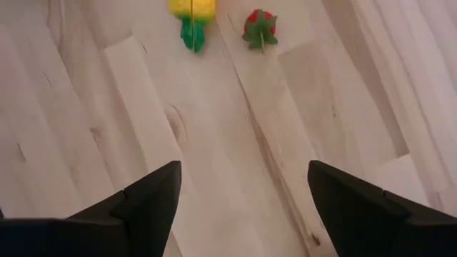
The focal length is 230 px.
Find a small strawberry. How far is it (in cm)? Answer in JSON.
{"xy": [258, 26], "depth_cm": 22.5}
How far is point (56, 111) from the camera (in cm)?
27.3
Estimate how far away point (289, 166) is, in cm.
25.6
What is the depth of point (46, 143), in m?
0.28
